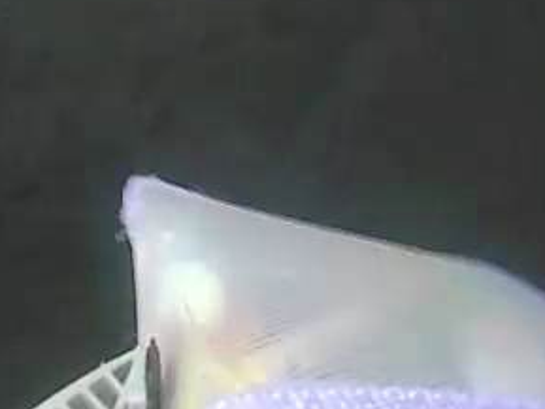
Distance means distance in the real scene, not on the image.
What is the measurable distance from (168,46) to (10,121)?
0.06 m

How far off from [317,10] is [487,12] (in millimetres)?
57

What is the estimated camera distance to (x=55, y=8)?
272 mm

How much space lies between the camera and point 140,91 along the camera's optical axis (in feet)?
0.89

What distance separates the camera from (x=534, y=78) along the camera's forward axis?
0.29 metres

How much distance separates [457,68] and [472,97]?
1.1 cm

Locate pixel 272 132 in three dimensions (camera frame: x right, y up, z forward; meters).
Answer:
(0.000, 0.023, 0.276)

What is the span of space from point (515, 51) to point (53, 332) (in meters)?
0.18

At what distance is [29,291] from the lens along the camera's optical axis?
10.21 inches

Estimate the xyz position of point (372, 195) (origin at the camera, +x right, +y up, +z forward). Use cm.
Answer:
(3.2, 0.3, 27.8)

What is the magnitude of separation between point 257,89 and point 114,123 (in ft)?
0.15

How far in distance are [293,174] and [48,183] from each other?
0.08m

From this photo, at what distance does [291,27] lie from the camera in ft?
0.92

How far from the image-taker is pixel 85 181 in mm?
266

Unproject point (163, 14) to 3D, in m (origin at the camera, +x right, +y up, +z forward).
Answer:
(-0.035, 0.061, 0.277)

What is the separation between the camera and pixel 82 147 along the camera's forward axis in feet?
0.88

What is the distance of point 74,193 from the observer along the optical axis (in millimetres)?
265

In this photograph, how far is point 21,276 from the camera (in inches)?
10.22
